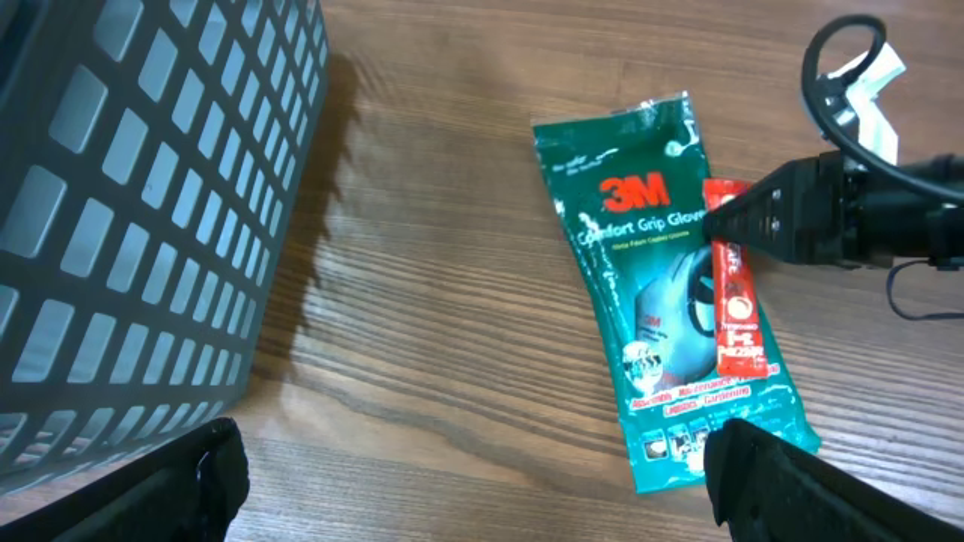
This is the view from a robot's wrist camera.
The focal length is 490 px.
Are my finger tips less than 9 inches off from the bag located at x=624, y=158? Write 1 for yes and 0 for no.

0

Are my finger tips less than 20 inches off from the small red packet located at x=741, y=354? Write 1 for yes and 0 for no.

1

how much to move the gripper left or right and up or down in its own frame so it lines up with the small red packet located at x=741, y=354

right: 7.4 inches / down: 5.4 inches

